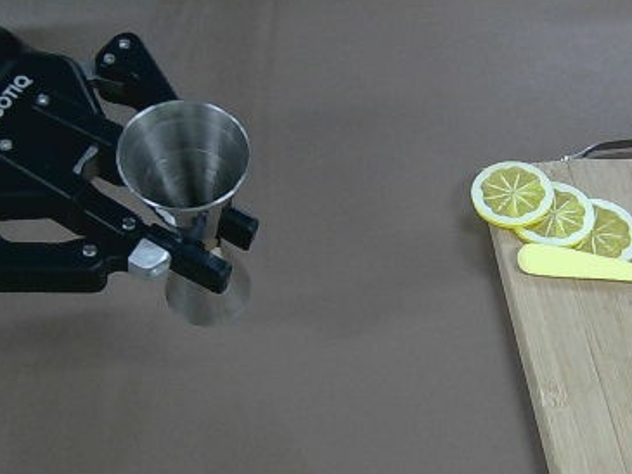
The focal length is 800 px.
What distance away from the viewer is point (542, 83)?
655 mm

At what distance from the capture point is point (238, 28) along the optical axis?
0.704 m

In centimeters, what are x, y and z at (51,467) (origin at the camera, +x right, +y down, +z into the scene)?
(-16.1, 14.1, 49.2)

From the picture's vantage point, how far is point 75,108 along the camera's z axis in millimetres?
365

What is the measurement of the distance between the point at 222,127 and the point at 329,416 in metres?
0.243

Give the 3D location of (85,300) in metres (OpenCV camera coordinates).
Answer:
(-0.156, 0.044, 0.558)

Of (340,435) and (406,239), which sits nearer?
(340,435)

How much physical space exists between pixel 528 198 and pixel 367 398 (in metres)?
0.183

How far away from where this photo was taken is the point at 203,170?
0.334 metres

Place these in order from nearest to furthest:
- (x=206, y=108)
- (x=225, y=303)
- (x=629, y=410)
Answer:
(x=206, y=108), (x=225, y=303), (x=629, y=410)

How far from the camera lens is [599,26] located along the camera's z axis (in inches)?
27.15

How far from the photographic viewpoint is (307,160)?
62.0cm

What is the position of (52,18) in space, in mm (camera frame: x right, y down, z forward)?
(-223, -186, 718)

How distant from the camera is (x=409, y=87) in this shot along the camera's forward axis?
2.159ft

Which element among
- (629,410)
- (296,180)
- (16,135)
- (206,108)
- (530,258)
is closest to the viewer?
(206,108)

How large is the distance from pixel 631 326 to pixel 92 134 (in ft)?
1.153

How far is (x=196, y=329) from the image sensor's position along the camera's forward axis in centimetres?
54.1

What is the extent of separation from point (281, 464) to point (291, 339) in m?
0.086

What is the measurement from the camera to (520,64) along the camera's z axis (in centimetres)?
66.7

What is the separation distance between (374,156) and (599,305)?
20.5cm

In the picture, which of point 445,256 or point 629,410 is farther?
point 445,256

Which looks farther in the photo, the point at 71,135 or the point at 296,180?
the point at 296,180

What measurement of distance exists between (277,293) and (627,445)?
24.8 centimetres
